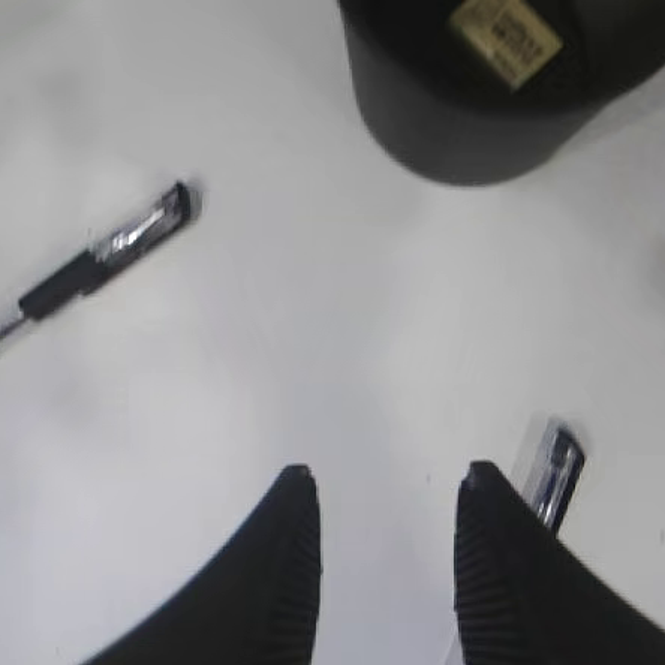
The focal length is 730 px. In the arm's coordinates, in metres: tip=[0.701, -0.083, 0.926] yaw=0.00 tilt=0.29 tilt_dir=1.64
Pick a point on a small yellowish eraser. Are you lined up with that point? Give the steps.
Small yellowish eraser: at (505, 36)
Where the gripper would land: (385, 354)
Error right in the picture ≈ 0.038 m
Error up in the picture ≈ 0.103 m
Picture right, in the arm's axes = (cos(yaw), sin(yaw)) = (cos(0.00), sin(0.00)) = (1.000, 0.000)
Picture up, in the arm's axes = (-sin(yaw), cos(yaw)) = (0.000, 1.000)
Move = error right · picture right + error up · picture up = 0.038 · (1.000, 0.000) + 0.103 · (0.000, 1.000) = (0.038, 0.103) m
Target = tip + move = (0.701, -0.083) + (0.038, 0.103) = (0.739, 0.020) m
Distance to move = √(0.038² + 0.103²) = 0.110 m
Lined up (within 0.02 m)? 0.110 ≥ 0.02, so no
